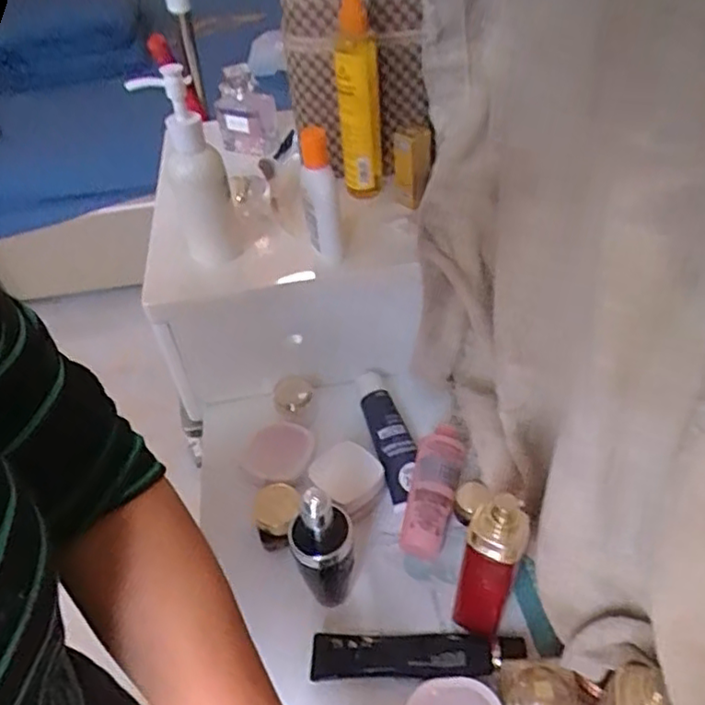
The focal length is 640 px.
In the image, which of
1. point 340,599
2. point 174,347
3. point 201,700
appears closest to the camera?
point 201,700

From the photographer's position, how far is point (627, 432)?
0.354 m

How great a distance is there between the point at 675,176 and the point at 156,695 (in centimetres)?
34.3

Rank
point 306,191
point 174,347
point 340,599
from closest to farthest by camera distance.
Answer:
point 340,599 < point 306,191 < point 174,347

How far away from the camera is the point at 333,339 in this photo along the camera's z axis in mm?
721

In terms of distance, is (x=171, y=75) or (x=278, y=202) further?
(x=278, y=202)

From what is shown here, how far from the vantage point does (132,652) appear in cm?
33.5

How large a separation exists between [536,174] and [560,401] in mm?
175

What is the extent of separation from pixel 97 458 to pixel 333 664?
257mm

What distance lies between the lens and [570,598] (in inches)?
17.80

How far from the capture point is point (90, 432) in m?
0.354

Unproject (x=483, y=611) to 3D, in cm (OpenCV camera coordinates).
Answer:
(10.0, 19.7, 48.9)

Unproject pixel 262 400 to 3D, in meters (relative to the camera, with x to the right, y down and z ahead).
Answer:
(-0.097, 0.052, 0.696)

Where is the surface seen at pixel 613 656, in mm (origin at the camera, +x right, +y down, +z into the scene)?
(168, 196, 413)

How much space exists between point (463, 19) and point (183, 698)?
0.528m

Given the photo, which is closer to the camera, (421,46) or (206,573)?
(206,573)

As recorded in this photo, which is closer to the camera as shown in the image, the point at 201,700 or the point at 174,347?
the point at 201,700

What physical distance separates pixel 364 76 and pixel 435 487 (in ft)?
1.241

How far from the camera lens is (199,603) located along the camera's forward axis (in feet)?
1.117

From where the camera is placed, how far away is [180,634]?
333mm

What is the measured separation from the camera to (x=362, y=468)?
0.573 metres

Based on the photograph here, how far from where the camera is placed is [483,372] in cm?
63.5

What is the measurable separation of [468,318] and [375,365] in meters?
0.136
